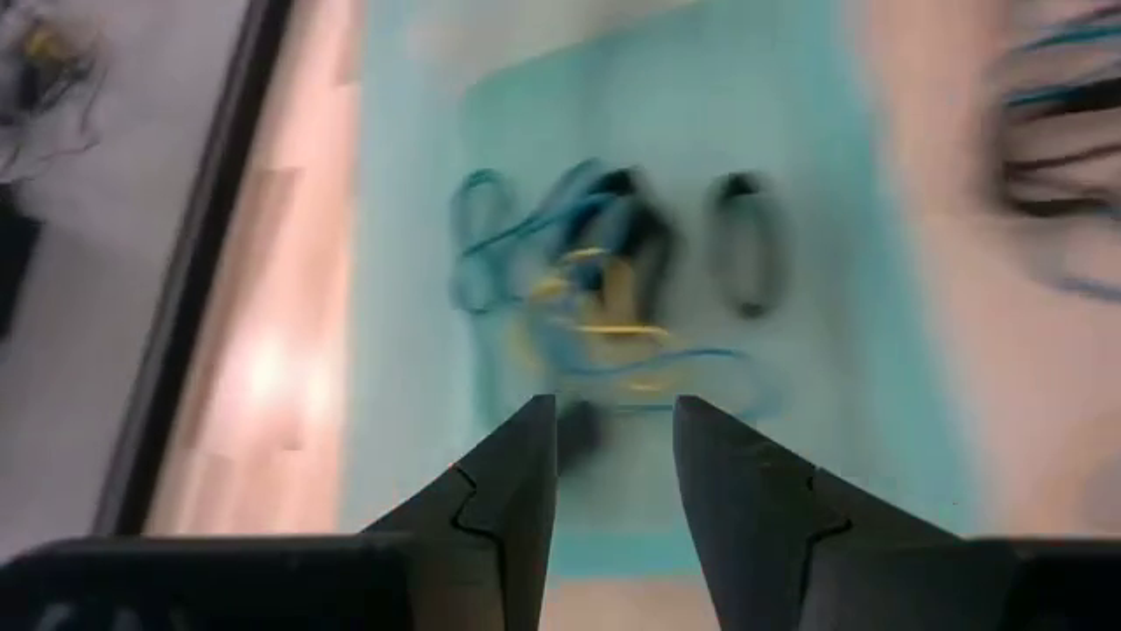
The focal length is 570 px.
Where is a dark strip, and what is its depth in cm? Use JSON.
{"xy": [158, 388], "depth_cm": 31.7}
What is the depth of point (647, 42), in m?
0.27
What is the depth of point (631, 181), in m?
0.23
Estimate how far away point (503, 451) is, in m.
0.08
